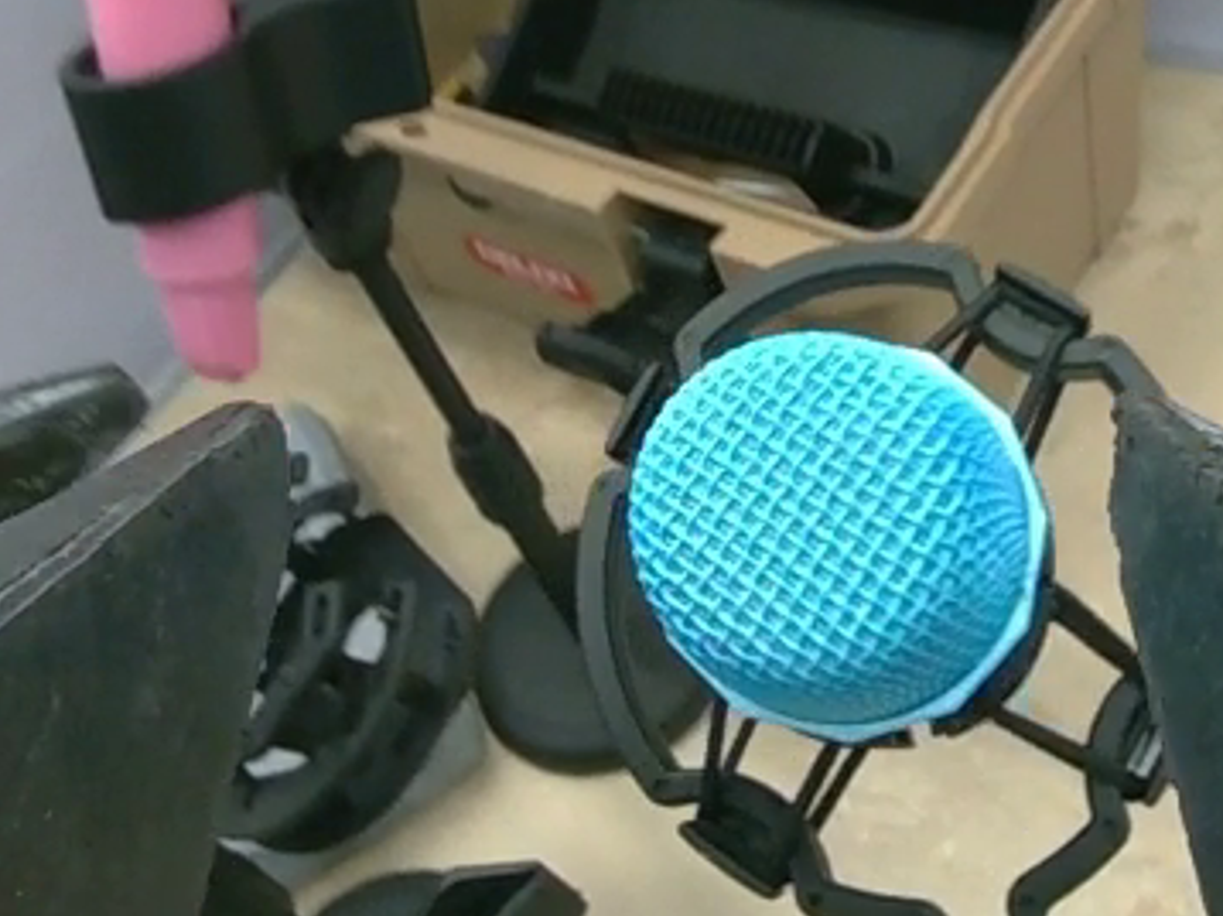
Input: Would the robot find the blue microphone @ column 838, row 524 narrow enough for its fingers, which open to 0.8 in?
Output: No
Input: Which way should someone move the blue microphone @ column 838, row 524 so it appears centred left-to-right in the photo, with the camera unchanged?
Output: left
